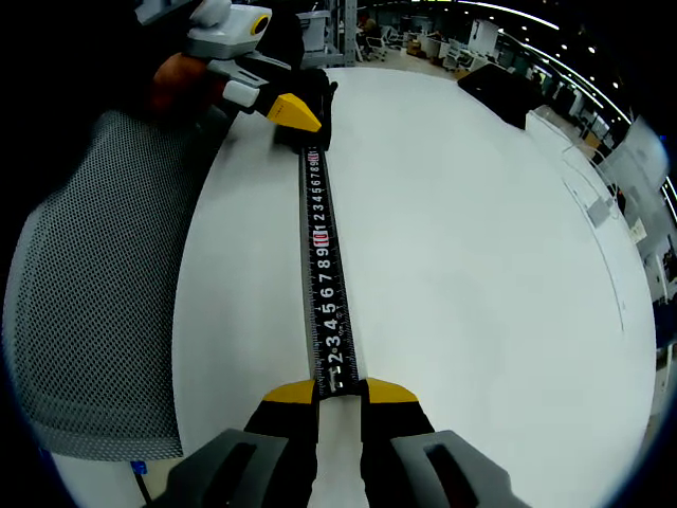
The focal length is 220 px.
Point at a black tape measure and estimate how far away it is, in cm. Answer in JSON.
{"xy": [328, 316], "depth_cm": 12.9}
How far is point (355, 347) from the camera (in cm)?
13.2
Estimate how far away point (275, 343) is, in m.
0.133
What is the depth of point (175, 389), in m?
0.112
